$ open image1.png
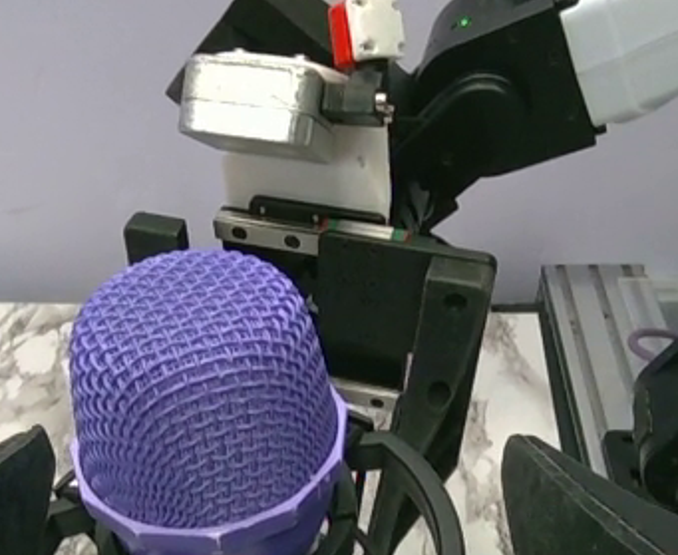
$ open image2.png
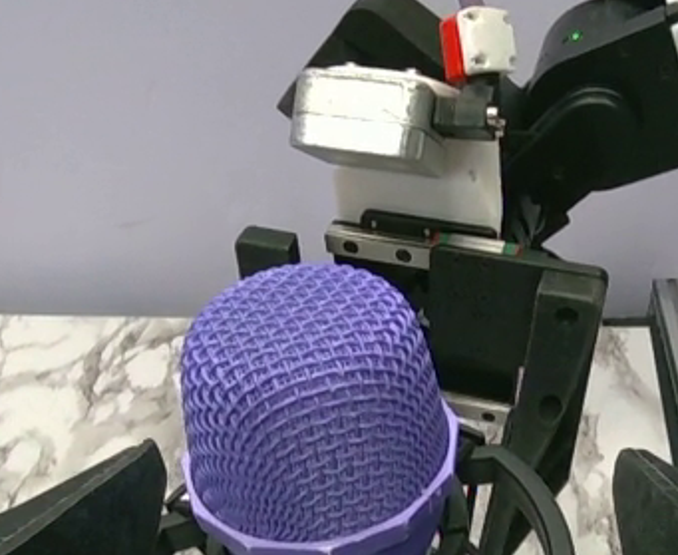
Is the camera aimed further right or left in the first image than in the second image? right
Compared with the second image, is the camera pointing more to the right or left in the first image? right
